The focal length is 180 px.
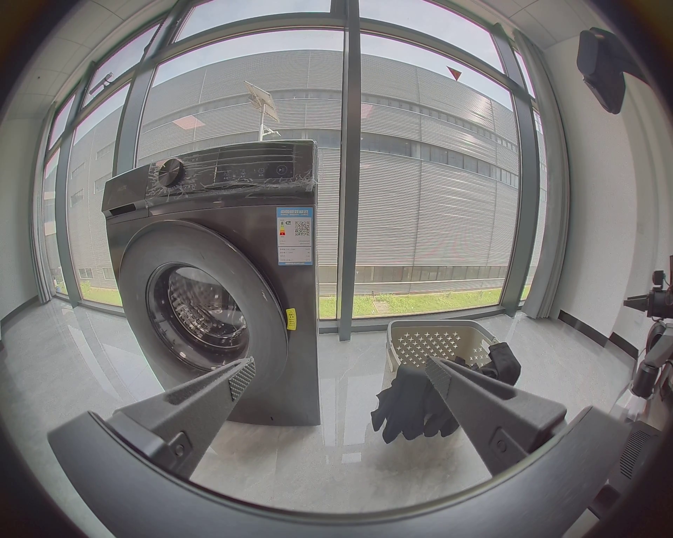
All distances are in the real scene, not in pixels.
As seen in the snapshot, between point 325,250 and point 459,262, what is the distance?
3.078 ft

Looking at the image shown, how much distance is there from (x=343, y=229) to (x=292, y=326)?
585 mm

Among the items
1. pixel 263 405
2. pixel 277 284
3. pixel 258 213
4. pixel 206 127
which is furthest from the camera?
pixel 206 127

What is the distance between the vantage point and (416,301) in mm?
1184

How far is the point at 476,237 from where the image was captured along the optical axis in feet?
3.594

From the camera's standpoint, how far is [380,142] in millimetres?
858

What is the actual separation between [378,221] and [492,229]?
944 mm

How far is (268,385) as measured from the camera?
0.374m

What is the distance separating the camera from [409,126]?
830 millimetres

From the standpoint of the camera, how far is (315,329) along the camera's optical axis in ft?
1.289

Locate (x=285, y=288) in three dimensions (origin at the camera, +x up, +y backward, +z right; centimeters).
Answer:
(-3.9, -35.7, -10.1)

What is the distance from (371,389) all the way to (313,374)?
41.5cm

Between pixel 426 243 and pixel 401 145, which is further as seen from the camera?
pixel 426 243

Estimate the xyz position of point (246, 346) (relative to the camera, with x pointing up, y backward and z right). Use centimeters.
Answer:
(-19.0, -39.8, -21.7)

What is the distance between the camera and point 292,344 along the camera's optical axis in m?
0.398

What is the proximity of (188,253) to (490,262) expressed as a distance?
1746 mm

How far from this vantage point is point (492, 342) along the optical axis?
0.470 meters

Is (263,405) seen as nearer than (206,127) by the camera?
Yes

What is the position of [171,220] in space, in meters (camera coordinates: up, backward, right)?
(0.092, -0.264, -0.308)

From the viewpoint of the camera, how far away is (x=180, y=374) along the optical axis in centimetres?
37.7

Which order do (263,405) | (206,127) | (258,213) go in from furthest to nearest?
(206,127) > (263,405) > (258,213)

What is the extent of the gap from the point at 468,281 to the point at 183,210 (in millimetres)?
1602

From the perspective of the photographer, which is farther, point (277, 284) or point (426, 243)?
point (426, 243)
